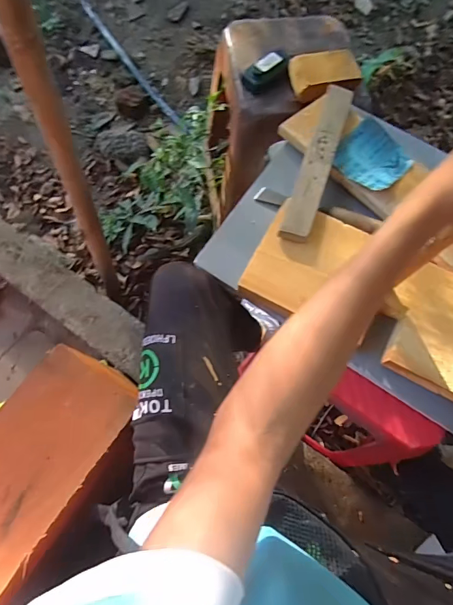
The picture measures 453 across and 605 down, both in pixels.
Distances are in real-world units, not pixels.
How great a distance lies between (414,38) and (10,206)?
1499 mm

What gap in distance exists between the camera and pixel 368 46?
136.5 cm

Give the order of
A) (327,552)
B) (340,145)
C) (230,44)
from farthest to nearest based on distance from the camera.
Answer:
(230,44), (340,145), (327,552)

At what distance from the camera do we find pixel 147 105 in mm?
1268

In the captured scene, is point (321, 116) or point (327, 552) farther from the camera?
point (321, 116)

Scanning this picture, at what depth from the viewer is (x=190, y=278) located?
49.2 centimetres

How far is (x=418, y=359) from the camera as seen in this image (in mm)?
504

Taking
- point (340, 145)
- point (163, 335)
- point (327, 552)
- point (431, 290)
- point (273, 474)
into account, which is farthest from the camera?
point (340, 145)

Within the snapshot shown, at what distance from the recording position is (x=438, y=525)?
84.0cm

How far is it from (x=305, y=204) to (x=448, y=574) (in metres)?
0.493

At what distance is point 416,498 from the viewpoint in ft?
2.881

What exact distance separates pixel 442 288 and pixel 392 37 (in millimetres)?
1295

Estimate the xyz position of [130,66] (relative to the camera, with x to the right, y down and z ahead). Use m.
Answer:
(-0.328, -0.806, 1.316)

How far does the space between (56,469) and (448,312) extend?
0.549 metres

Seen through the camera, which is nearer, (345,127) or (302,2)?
(345,127)

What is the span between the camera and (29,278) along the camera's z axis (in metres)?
0.867

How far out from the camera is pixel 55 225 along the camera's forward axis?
3.625 ft

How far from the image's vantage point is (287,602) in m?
0.241

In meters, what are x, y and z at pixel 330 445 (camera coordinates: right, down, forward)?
(0.243, 0.334, 0.895)

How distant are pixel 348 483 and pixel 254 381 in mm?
649

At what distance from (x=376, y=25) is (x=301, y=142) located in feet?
3.817

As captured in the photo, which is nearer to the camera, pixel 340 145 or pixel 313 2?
pixel 340 145

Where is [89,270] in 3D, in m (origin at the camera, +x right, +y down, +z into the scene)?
(-0.363, -0.085, 1.014)
